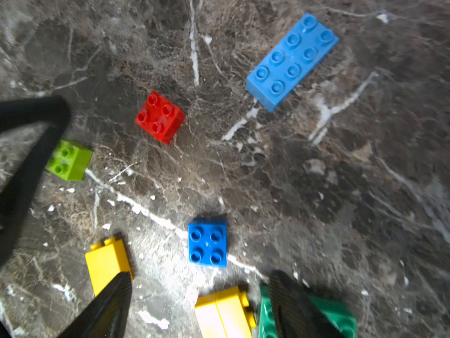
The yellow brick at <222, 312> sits three inches from the gripper's fingertips.
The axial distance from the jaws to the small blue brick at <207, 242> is two inches.
